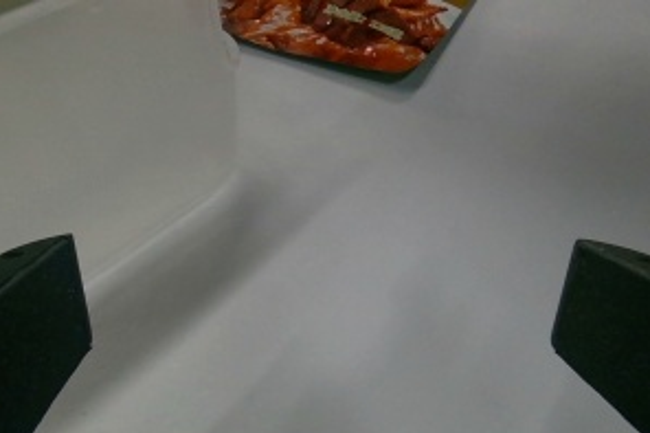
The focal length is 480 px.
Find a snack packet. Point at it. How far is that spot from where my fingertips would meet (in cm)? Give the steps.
Where the fingertips would meet: pixel (330, 272), depth ≈ 11.2 cm
Snack packet: pixel (376, 36), depth ≈ 23.7 cm
Ahead = object depth − fingertip depth = 23.7 − 11.2 = 12.5 cm
Right of the fingertips ≈ 3.4 cm
Down from the fingertips ≈ -11.6 cm
Distance = √(ahead² + right² + down²) = √(12.5² + 3.4² + (-11.6)²) = 17.4 cm
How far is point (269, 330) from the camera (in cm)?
15.7
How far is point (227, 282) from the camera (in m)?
0.168
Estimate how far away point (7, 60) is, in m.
0.098
